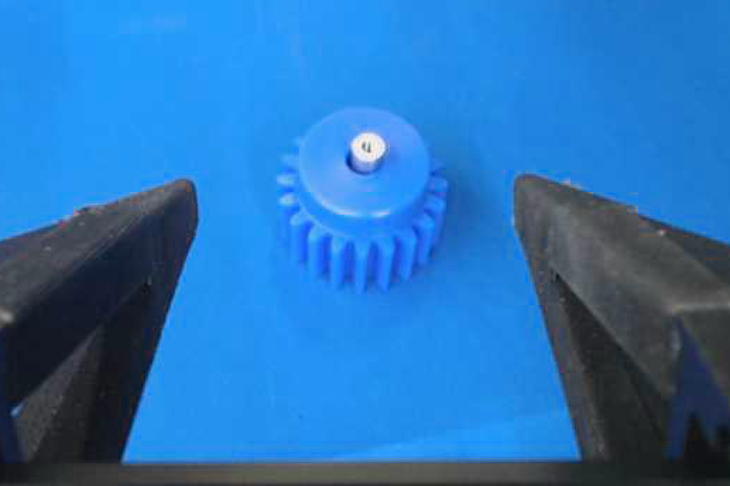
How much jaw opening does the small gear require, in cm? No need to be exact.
Roughly 6cm.
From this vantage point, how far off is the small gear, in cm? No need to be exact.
Roughly 33cm.
